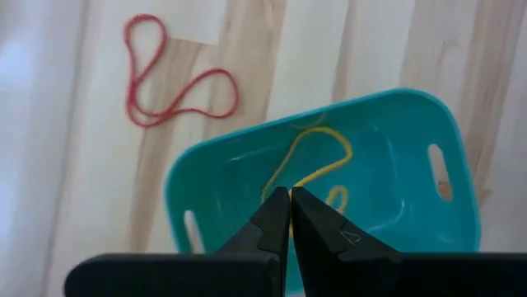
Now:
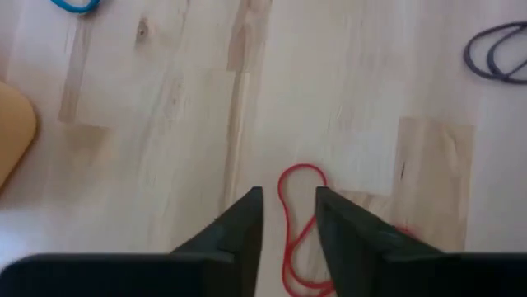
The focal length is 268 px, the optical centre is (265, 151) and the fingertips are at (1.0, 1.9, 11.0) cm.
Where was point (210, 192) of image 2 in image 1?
[68, 34]
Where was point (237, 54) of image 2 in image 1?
out of view
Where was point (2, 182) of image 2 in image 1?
out of view
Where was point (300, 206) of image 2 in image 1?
[143, 51]
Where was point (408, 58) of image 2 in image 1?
out of view
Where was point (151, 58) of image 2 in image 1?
out of view
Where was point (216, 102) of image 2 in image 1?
out of view
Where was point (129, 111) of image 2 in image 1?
out of view
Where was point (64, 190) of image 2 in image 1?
out of view
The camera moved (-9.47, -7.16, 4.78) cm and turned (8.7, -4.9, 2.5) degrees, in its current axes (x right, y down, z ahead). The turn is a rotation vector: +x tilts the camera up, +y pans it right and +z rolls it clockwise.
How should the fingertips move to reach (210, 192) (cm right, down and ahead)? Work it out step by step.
Match in image 1: (68, 34)
Lens distortion: small
With the camera's turn undone = (68, 34) rotated by (-8.7, 4.9, -2.5) degrees = (106, 92)
Disparity in x = 106 - 210 = -104 px
Pixels from centre = 106 - 265 = -159 px
Depth = (focal length * move right - pixels from centre * move ahead) / disparity = (268 * (-9.47) - (-159) * 4.78) / (-104) = (-2537.96 - (-760.02)) / (-104) = -1777.94 / (-104) = 17.1 cm
Right of the camera = (x - centre x) * depth / focal length = (210 - 265) * 17.1 / 268 = -3.5 cm
Down from the camera = (y - centre y) * depth / focal length = (192 - 151) * 17.1 / 268 = 2.6 cm
From the fingertips = (right, down, depth) - fingertips = (-3.5, 2.6, 17.1) - (1.0, 1.9, 11.0) = (-4.5, 0.7, 6.1) cm
Would the fingertips close on that exact spot? no
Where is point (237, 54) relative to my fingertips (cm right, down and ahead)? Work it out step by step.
Match in image 1: out of view, so can't triangulate
Depth by eye: about 17.2 cm
Right of the camera = (x - centre x) * depth / focal length = (237 - 265) * 17.2 / 268 = -1.8 cm
Down from the camera = (y - centre y) * depth / focal length = (54 - 151) * 17.2 / 268 = -6.2 cm
From the fingertips = (right, down, depth) - fingertips = (-1.8, -6.2, 17.2) - (1.0, 1.9, 11.0) = (-2.8, -8.1, 6.2) cm
Would the fingertips close on that exact spot? no
